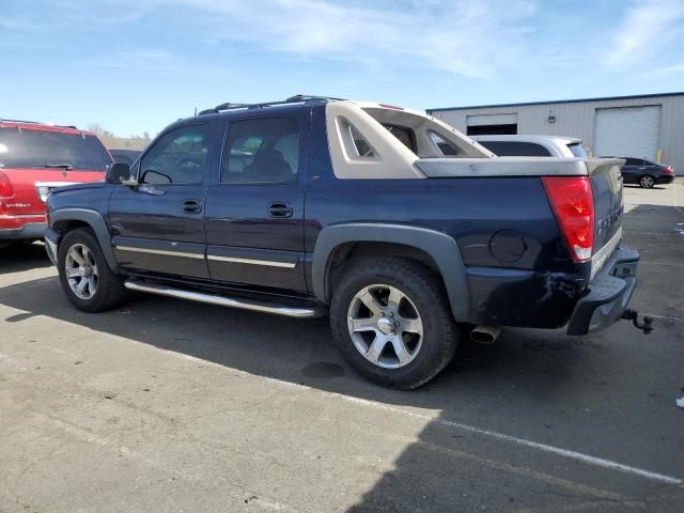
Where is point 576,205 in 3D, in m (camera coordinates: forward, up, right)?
(3.00, 0.28, 1.27)

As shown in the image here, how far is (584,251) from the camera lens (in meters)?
3.04

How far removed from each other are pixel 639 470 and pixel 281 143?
306 cm

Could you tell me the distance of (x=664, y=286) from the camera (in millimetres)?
6238

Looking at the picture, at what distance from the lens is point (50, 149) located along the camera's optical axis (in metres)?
8.08

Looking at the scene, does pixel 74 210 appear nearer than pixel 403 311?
No

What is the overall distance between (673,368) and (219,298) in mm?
3413

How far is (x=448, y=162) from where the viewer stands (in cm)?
334

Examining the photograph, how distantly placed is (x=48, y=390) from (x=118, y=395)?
0.52 metres

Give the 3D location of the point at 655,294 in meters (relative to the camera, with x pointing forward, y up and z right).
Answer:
(5.91, -0.41, 3.36)

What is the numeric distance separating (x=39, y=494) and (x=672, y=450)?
3154mm

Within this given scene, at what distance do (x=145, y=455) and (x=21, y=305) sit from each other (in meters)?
3.87

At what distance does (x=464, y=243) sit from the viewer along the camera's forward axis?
3254 mm

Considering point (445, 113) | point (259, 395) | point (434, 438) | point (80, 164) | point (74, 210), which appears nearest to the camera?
point (434, 438)

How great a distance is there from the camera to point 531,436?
305 centimetres

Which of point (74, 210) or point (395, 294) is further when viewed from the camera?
point (74, 210)

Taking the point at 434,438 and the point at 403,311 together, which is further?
the point at 403,311

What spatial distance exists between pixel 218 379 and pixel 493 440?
6.31 ft

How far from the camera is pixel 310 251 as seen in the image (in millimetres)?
3867

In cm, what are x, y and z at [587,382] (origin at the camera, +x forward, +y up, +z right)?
(373, -85, 166)

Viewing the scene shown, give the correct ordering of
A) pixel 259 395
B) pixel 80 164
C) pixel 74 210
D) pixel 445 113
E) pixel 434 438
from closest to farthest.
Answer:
1. pixel 434 438
2. pixel 259 395
3. pixel 74 210
4. pixel 80 164
5. pixel 445 113

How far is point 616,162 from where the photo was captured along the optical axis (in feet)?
13.0

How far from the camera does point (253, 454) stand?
2.93 meters
